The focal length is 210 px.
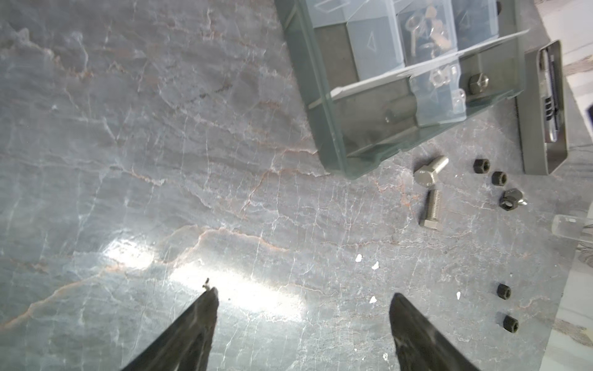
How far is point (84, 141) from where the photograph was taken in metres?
0.142

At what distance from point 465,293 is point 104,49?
51.7cm

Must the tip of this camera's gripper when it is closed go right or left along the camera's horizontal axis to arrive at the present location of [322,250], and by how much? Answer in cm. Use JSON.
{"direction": "right", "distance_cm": 2.2}

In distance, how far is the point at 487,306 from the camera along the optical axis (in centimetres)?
37.1

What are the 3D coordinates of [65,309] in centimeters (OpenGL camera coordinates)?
(-16.7, -8.2, -14.5)

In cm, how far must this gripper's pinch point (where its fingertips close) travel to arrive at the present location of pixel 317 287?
14.4

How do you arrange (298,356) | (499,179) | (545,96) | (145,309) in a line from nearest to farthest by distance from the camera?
(145,309)
(298,356)
(499,179)
(545,96)

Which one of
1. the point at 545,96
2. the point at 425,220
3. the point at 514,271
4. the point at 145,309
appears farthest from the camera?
the point at 514,271

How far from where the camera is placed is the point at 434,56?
21.6cm

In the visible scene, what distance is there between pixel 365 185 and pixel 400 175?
0.184 feet

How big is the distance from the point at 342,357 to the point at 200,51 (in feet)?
1.085

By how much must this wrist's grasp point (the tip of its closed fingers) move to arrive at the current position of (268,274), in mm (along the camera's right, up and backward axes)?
(-33, -33, -109)

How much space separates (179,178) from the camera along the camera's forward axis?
0.546 ft

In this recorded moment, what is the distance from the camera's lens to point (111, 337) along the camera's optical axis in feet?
0.515

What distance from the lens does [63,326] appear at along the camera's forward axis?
146 mm

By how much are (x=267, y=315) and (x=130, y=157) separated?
0.577 ft

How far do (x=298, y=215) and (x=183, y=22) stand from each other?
0.178 metres

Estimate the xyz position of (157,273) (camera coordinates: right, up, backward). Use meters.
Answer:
(-0.116, -0.068, -0.166)

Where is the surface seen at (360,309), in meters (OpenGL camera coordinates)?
(0.070, -0.144, -0.252)

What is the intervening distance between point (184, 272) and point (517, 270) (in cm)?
57.9

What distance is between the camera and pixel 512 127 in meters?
0.360

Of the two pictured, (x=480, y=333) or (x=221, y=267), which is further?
(x=480, y=333)

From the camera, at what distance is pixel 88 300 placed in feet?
0.492

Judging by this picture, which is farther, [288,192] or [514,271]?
[514,271]

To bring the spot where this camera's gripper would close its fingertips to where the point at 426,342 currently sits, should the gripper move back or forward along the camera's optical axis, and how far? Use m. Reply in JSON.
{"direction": "back", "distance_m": 0.028}

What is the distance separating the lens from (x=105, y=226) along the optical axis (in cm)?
15.0

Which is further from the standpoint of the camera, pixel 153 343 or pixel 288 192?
pixel 288 192
